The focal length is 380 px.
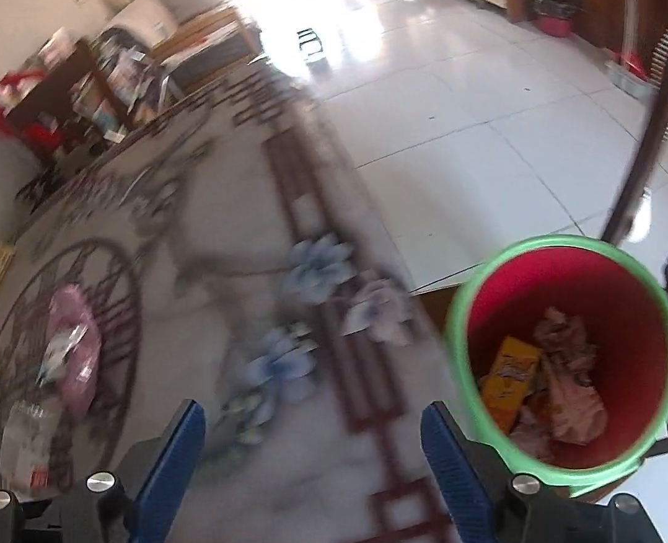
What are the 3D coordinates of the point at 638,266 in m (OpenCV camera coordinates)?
(0.315, -0.016, 0.300)

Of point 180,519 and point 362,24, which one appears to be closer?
point 180,519

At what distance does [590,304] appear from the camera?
0.38 meters

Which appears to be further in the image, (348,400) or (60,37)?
(60,37)

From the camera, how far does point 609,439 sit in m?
0.31

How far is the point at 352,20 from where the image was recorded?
2376 millimetres

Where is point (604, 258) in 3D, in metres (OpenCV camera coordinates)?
(0.287, -0.022, 0.330)

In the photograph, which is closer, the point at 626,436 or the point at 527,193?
the point at 626,436

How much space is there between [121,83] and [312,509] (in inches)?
71.06

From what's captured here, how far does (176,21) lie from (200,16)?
252 mm

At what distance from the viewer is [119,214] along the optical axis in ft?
1.59

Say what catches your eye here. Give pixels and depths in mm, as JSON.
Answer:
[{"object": "yellow packet", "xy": [510, 375], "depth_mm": 447}, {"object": "pink wrapper", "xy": [76, 341], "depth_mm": 317}, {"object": "bin", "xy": [621, 316], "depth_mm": 340}]

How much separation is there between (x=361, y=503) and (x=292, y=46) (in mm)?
2804

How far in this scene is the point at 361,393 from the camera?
254 mm

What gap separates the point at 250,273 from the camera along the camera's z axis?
0.34 m

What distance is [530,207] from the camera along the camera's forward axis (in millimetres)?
1153

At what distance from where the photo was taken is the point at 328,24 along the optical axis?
243.5 cm

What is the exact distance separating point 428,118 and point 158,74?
4.384 feet
